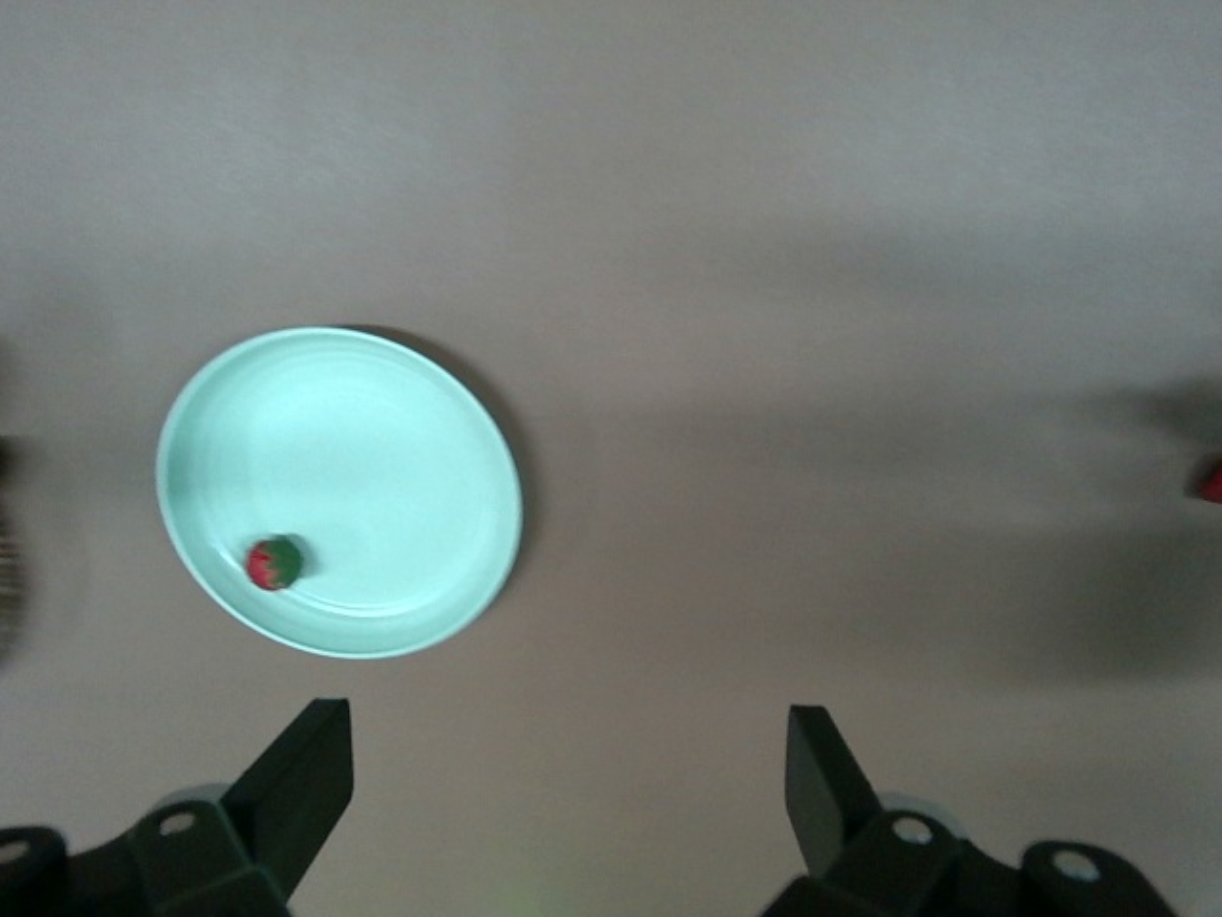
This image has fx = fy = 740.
Prompt: Do you know how wide the plate is?
Response: 20.1cm

